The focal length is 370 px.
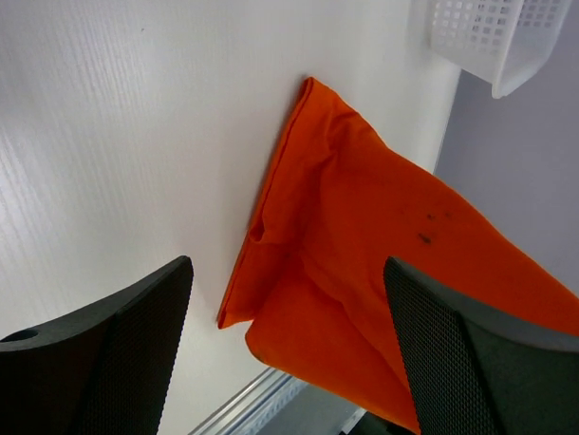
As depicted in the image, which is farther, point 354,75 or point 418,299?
point 354,75

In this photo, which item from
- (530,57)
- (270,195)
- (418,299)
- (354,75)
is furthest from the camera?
(530,57)

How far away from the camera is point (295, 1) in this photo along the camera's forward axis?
0.296 m

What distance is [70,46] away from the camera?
200 mm

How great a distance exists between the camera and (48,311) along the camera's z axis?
0.827ft

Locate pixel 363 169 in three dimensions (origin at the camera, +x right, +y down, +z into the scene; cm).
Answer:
(7.8, -5.1, 39.3)

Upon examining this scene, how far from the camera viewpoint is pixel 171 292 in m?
0.120

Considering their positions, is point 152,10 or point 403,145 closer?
point 152,10

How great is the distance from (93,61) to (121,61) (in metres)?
0.016

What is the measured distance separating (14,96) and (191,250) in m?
0.171

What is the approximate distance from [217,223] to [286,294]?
118mm

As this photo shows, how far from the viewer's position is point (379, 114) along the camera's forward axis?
0.461 meters

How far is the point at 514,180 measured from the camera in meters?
0.693

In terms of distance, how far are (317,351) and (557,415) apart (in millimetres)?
315

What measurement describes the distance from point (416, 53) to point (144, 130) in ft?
1.205

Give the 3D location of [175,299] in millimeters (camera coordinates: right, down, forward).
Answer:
(-38, 27, 124)

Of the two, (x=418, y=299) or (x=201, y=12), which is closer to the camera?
(x=418, y=299)

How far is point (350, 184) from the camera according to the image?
39.4 cm

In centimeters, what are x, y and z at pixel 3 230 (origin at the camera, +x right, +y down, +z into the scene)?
(-16.3, 0.7, 21.3)

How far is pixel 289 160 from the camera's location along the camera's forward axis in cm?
36.2

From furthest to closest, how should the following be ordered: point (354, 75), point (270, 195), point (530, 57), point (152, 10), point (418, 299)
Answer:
point (530, 57) → point (354, 75) → point (270, 195) → point (152, 10) → point (418, 299)

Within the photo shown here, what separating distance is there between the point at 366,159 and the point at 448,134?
0.358 meters

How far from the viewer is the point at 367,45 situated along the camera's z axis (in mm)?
388
